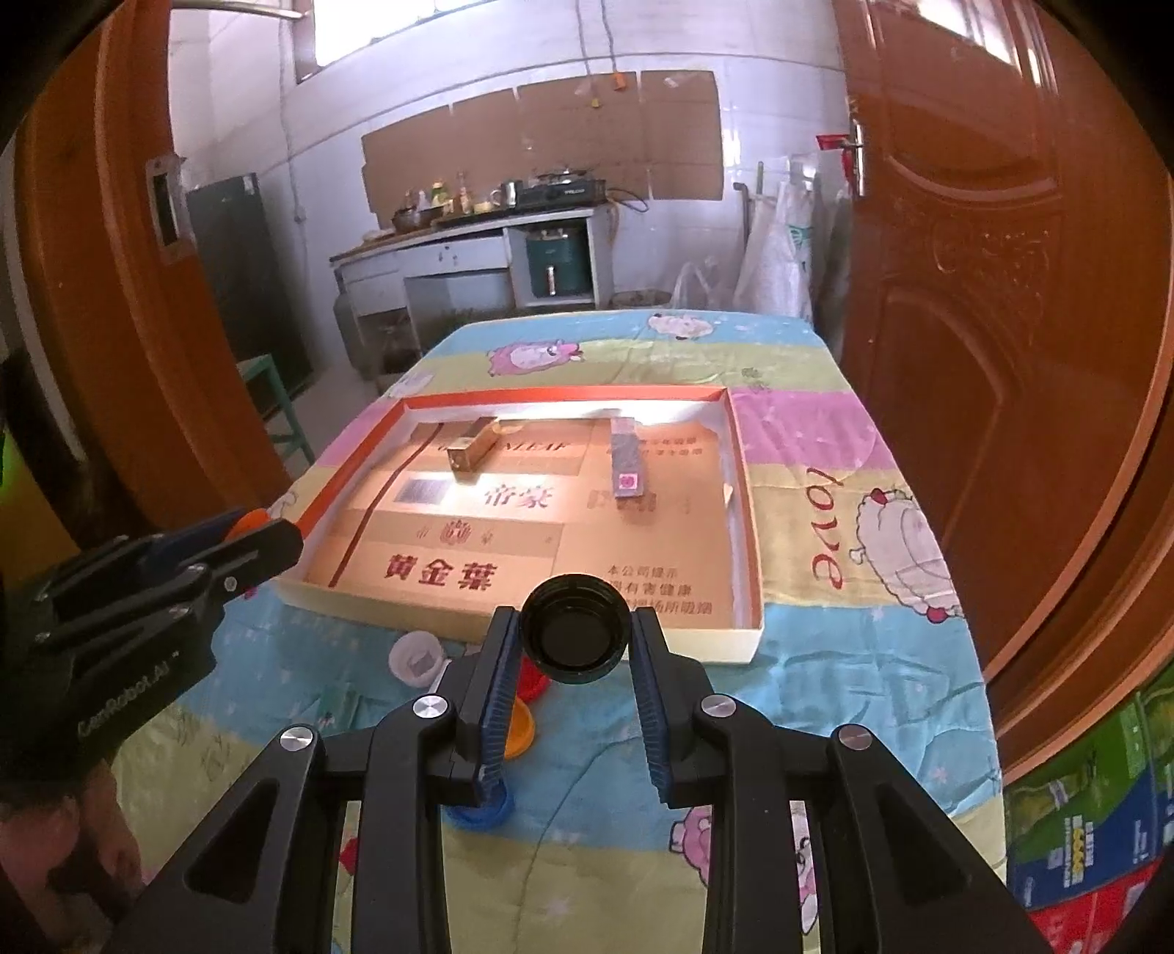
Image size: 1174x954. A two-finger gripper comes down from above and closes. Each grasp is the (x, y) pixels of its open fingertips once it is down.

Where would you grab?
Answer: [[442, 455], [492, 455]]

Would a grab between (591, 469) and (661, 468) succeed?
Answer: Yes

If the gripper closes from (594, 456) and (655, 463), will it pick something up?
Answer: Yes

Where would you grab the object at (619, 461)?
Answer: [[597, 460], [653, 456]]

